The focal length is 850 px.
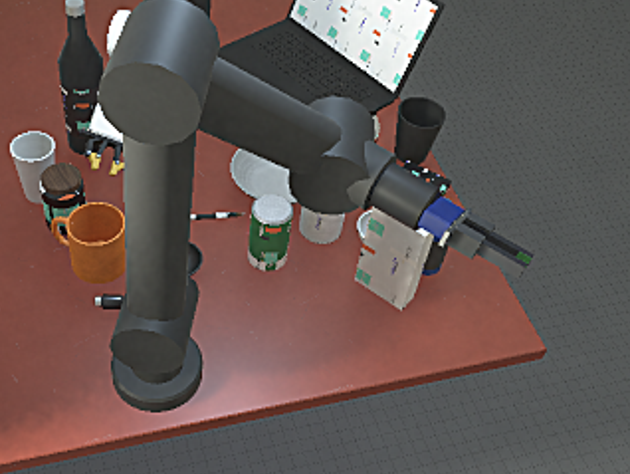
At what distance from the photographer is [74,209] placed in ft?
4.50

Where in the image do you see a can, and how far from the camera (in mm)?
(270, 233), 1343 mm

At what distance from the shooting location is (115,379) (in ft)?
3.97

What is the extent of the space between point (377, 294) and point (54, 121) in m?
0.70

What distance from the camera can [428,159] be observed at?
165.1cm

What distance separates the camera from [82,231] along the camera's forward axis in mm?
1373

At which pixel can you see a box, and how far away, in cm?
(393, 258), 133.7 cm

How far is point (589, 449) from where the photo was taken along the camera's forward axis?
1.98 meters

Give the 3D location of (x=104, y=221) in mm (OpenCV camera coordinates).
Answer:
(-344, -26, 1376)

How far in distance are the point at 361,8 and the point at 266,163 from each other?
1.380 ft

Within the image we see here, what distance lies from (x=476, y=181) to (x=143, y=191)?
5.724 feet

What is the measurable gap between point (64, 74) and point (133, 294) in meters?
0.53

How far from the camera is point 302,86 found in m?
1.74

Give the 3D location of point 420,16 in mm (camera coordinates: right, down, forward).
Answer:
(206, -429, 1678)

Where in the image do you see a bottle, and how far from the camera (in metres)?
(78, 76), 1.414 metres

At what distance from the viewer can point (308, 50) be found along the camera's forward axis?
71.53 inches

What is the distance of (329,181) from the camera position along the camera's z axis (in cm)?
103.3

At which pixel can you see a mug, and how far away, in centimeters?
(94,229), 138.6 centimeters
